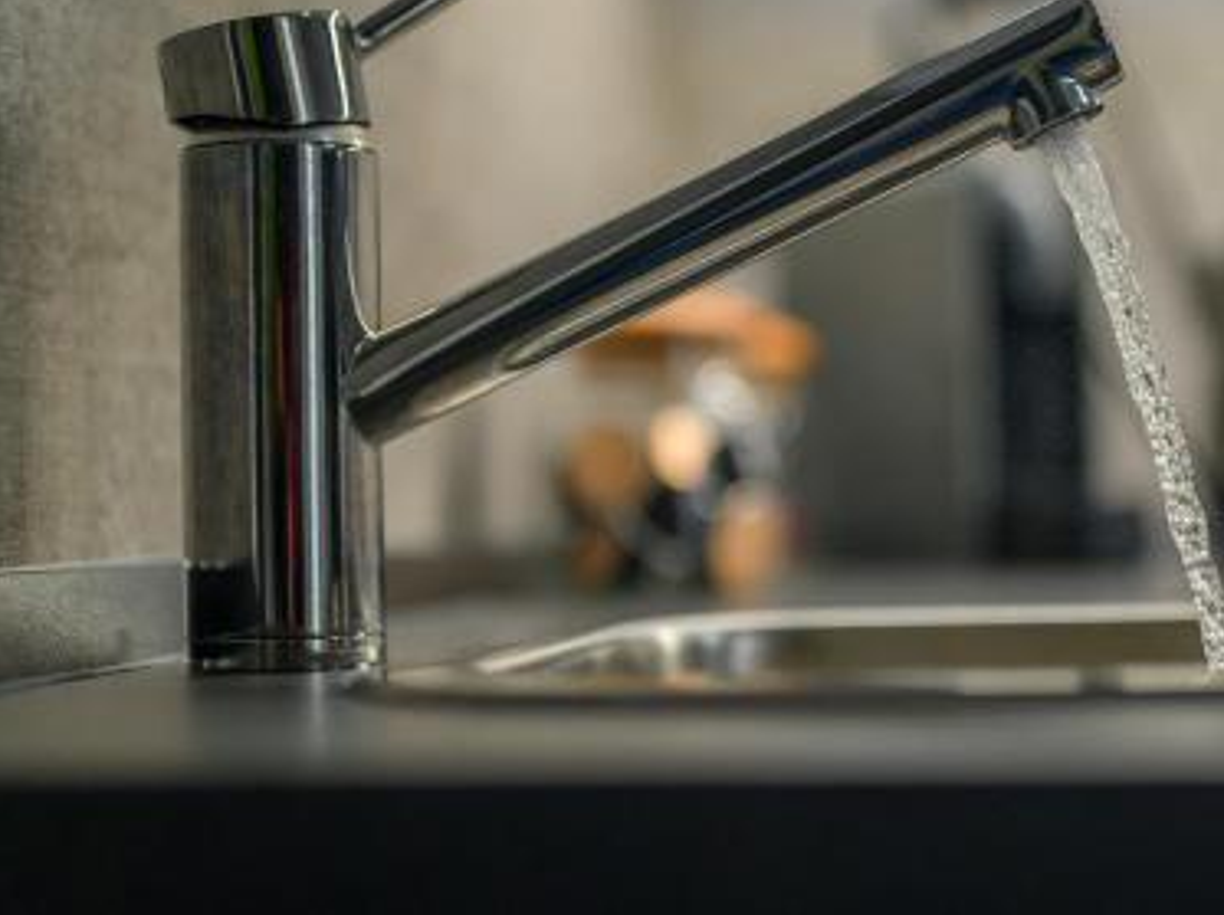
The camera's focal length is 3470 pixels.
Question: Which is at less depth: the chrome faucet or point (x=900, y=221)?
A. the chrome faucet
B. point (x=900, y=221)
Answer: A. the chrome faucet

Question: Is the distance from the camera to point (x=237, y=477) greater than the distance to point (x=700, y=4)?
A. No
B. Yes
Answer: A. No

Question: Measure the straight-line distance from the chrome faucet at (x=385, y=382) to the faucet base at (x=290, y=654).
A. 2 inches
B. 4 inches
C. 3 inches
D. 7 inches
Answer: C. 3 inches

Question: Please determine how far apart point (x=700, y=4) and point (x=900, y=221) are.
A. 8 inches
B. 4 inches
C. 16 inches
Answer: C. 16 inches

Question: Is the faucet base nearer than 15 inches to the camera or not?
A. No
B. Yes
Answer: A. No

